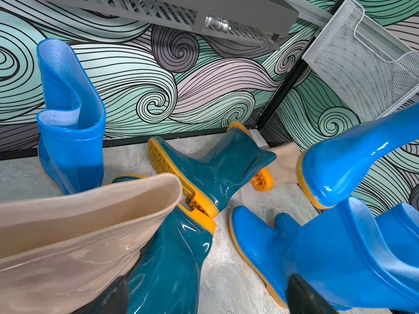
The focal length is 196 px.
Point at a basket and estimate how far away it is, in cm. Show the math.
Location: (362, 61)
Endpoints: (320, 31), (408, 99)
Apparent size = sqrt((408 - 320)**2 + (99 - 31)**2) = 111 px
Actual size ~ 26.5 cm
Depth = focal length * actual size / apparent size = 196 * 26.5 / 111 = 46.8 cm
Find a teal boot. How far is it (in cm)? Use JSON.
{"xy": [223, 169], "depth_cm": 51.3}
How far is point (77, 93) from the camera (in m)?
0.216
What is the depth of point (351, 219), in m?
0.268
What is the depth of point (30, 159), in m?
0.424
